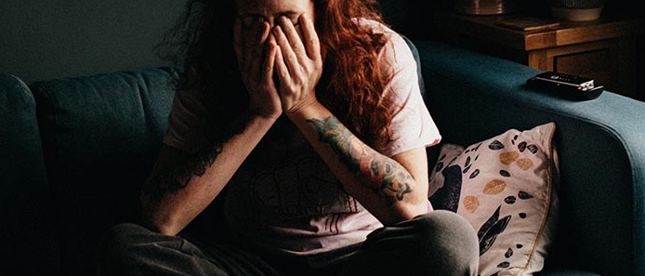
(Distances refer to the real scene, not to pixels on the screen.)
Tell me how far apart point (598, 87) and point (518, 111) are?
0.17m

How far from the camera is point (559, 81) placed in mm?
1962

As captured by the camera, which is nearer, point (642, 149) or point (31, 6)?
point (642, 149)

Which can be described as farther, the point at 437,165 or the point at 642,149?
the point at 437,165

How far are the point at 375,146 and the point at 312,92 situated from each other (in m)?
0.14

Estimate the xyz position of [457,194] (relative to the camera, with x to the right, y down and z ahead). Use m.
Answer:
(0.27, 0.11, 1.92)

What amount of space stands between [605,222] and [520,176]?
0.18m

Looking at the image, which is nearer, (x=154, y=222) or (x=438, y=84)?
(x=154, y=222)

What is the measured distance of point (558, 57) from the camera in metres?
2.30

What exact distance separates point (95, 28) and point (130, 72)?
251 millimetres

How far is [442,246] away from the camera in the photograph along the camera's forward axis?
1435mm

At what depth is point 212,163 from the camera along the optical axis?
163cm

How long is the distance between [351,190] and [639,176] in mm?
522

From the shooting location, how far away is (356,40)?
1.66 metres

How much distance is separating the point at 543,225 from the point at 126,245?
774 millimetres

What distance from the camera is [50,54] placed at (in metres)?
2.15

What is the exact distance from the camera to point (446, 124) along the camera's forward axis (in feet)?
7.12

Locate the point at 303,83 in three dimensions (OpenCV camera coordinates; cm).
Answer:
(-3, -9, 160)

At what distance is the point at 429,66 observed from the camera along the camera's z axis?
224 cm

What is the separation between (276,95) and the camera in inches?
62.9

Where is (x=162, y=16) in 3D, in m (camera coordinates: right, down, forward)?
(-0.38, -0.29, 2.25)
